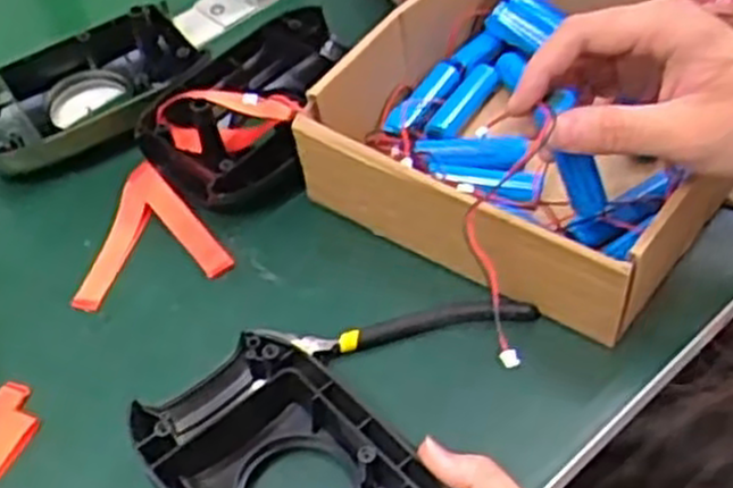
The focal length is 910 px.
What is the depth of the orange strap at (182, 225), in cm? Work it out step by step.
Edge pixels: (75, 309), (190, 207)
Real size ≈ 9.1 cm
Apparent size = sqrt((190 - 75)^2 + (309 - 207)^2) = 154 px
Depth = focal length * real size / apparent size = 910 * 9.1 / 154 = 53.8 cm
